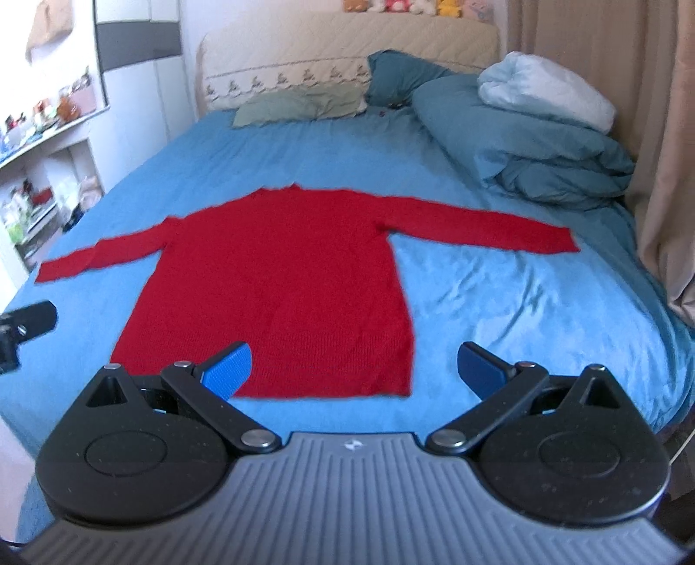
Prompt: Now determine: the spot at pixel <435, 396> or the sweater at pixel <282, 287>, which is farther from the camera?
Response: sweater at pixel <282, 287>

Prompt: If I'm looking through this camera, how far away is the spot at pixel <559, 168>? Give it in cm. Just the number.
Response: 66.9

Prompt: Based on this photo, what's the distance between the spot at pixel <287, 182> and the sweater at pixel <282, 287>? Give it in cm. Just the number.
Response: 45.8

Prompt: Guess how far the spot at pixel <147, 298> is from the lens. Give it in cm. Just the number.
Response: 50.0

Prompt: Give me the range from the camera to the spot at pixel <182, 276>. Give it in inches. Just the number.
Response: 21.7

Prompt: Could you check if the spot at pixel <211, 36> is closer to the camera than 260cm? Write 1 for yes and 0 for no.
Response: 1

